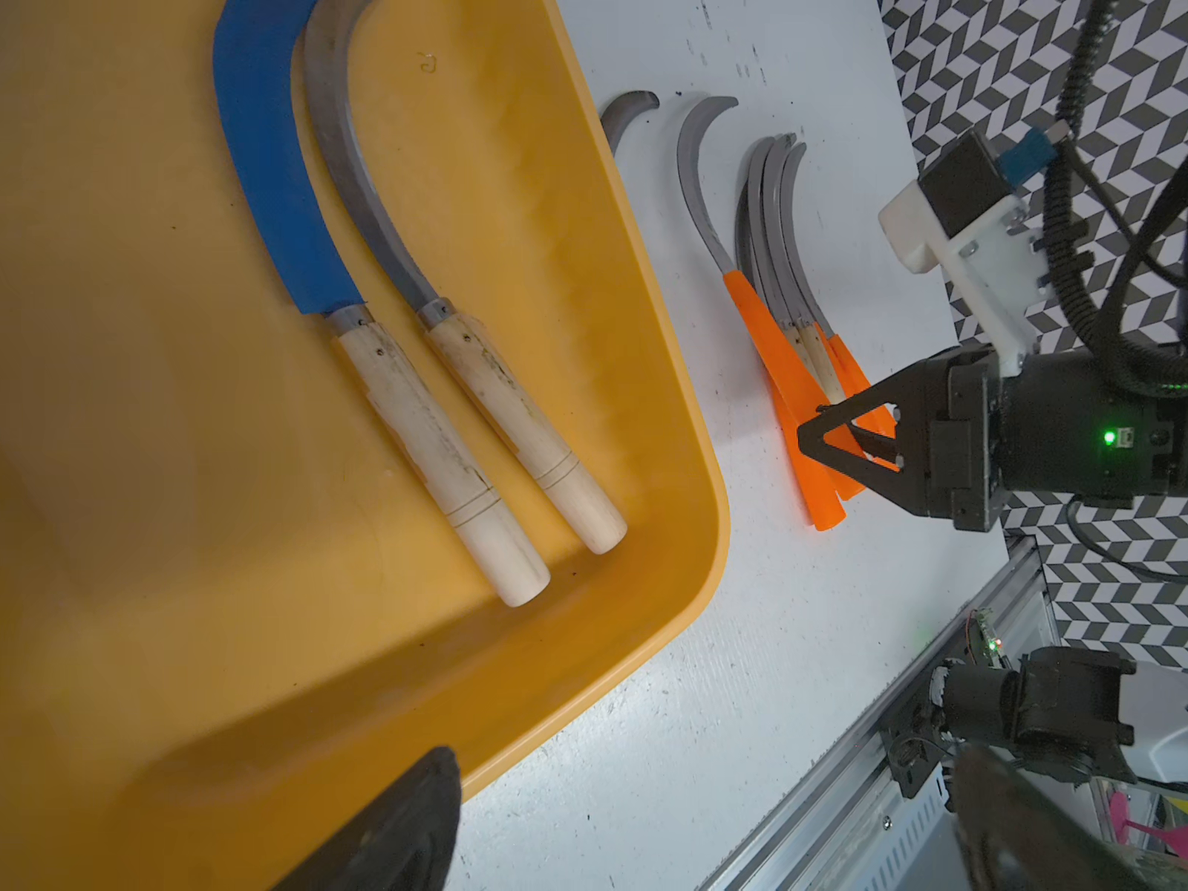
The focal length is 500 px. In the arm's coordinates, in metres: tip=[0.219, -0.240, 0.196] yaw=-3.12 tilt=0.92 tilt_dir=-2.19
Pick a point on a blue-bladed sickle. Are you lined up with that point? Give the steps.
Blue-bladed sickle: at (260, 26)
Where the gripper would land if lowered straight down: (440, 657)
Offset right in the picture ≈ -0.095 m
Offset up in the picture ≈ 0.235 m
Picture right, in the arm's axes = (cos(yaw), sin(yaw)) = (cos(-3.12), sin(-3.12)) = (-1.000, -0.022)
Picture up, in the arm's axes = (-sin(yaw), cos(yaw)) = (0.022, -1.000)
Move = offset right × picture right + offset up × picture up = -0.095 × (-1.000, -0.022) + 0.235 × (0.022, -1.000) = (0.100, -0.233) m
Target = tip + move = (0.219, -0.240) + (0.100, -0.233) = (0.319, -0.473) m
Length of the move = √(0.100² + (-0.233)²) = 0.254 m
Lined up (within 0.02 m)? 0.254 ≥ 0.02, so no
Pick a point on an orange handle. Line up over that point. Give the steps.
Orange handle: at (814, 484)
Where the gripper would land if lowered straight down: (440, 657)
Offset right in the picture ≈ 0.252 m
Offset up in the picture ≈ 0.100 m
Picture right, in the arm's axes = (cos(yaw), sin(yaw)) = (cos(-3.12), sin(-3.12)) = (-1.000, -0.022)
Picture up, in the arm's axes = (-sin(yaw), cos(yaw)) = (0.022, -1.000)
Move = offset right × picture right + offset up × picture up = 0.252 × (-1.000, -0.022) + 0.100 × (0.022, -1.000) = (-0.250, -0.106) m
Target = tip + move = (0.219, -0.240) + (-0.250, -0.106) = (-0.031, -0.346) m
Length of the move = √((-0.250)² + (-0.106)²) = 0.272 m
Lined up before moving (within 0.02 m)? 0.272 ≥ 0.02, so no
